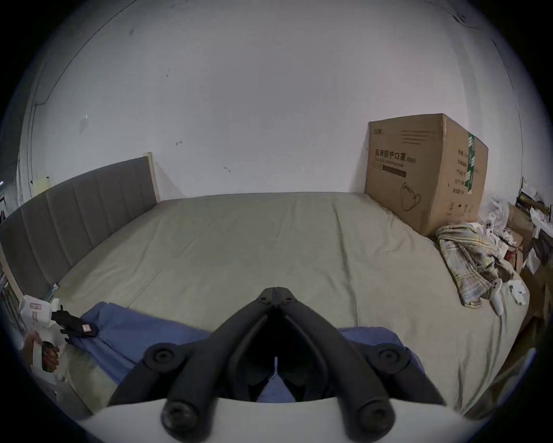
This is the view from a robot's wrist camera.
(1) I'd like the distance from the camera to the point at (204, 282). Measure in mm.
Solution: 348mm
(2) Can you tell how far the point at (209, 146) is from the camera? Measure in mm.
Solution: 908mm
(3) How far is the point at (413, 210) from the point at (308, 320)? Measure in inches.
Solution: 30.4in
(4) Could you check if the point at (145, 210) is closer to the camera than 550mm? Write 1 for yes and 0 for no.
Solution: 0
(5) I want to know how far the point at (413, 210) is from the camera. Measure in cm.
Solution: 55.9cm
